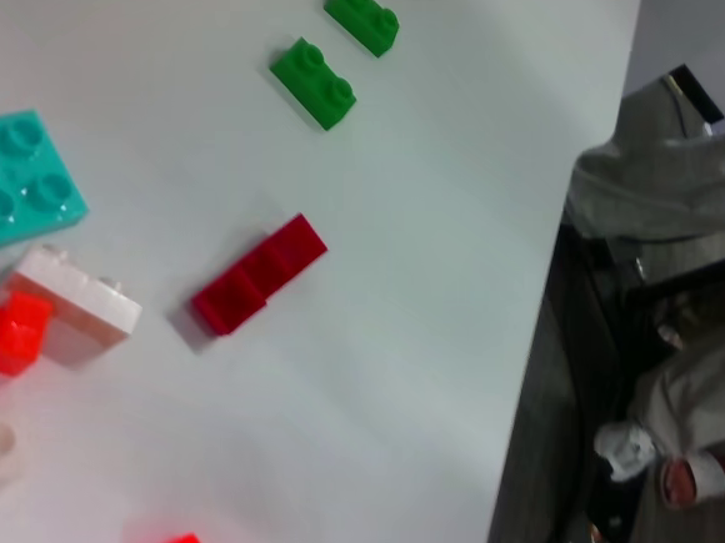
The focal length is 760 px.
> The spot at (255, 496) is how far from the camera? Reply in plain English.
Somewhere near 21.8 cm.
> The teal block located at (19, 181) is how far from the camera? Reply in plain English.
Somewhere near 19.7 cm.
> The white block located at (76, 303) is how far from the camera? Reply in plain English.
Somewhere near 18.9 cm.
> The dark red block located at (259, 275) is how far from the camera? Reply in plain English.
Somewhere near 23.5 cm.
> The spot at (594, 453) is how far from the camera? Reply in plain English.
Somewhere near 152.7 cm.
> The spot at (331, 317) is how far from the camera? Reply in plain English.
Somewhere near 26.0 cm.
